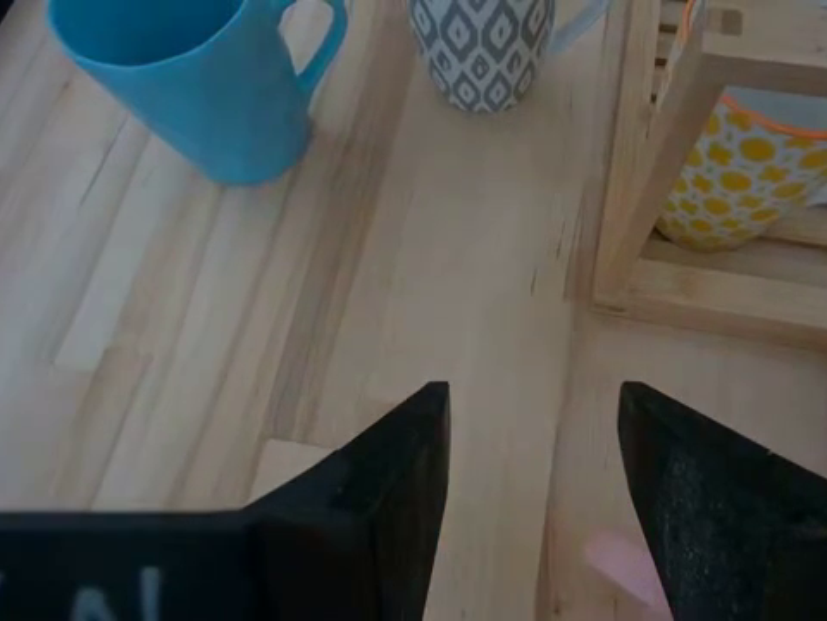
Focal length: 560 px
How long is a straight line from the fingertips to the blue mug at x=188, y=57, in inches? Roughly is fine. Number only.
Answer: 8
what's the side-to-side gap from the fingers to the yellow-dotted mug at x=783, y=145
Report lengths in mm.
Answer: right by 88
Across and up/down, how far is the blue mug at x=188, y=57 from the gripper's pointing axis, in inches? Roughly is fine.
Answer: left by 5 and up by 3
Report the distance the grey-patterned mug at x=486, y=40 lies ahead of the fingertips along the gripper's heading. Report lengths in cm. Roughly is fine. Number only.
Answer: 21
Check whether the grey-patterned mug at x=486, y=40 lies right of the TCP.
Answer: No.
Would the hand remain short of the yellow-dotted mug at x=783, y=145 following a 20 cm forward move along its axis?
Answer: No.
